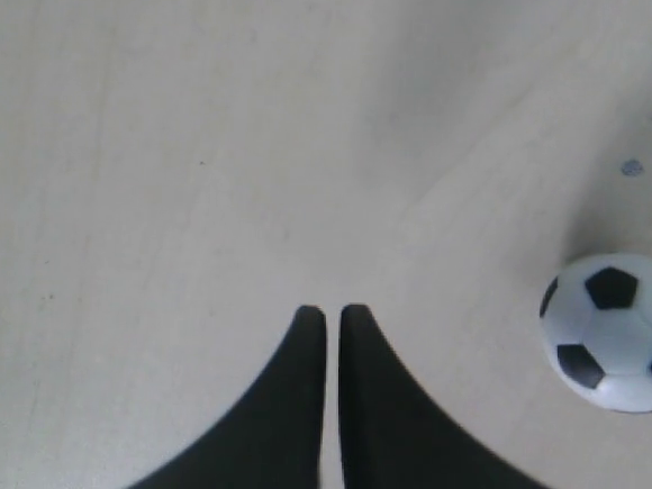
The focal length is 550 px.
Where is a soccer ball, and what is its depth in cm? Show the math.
Position in the image: (622, 333)
Endpoints: (619, 253), (619, 410)
Apparent span = 410 - 253 = 157 px
True span: about 3.2 cm
Depth = focal length * true span / apparent span = 550 * 3.2 / 157 = 11.2 cm
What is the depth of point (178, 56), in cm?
11.8
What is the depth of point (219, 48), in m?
0.117
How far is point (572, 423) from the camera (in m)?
0.162
